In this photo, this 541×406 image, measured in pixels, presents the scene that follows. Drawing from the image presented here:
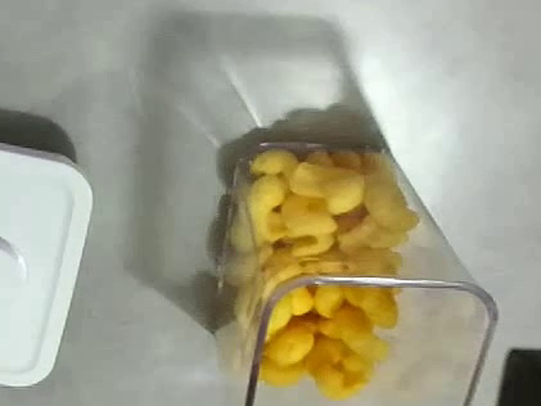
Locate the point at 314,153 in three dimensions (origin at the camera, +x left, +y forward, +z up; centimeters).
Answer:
(-2.2, 54.3, 2.7)

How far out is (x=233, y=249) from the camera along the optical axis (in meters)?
0.55

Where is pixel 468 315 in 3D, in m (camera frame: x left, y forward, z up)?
(-0.087, 0.452, -0.052)

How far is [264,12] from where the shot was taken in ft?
1.68

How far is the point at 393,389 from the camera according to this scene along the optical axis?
539 millimetres

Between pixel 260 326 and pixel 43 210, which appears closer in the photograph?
pixel 260 326

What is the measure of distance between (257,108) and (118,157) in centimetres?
8.2

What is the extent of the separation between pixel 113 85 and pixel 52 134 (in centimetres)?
4.6

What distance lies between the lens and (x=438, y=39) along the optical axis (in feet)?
1.75

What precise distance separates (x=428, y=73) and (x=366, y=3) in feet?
0.18

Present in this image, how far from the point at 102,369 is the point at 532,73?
1.019 feet

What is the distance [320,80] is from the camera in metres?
0.54

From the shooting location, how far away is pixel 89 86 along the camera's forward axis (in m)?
0.52

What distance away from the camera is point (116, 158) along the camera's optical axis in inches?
21.29

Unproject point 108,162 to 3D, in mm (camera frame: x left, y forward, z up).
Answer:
(93, 541, 24)

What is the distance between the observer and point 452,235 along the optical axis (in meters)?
0.60

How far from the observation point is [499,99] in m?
0.56

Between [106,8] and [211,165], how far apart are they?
0.360 feet

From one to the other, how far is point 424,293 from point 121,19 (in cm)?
21.1
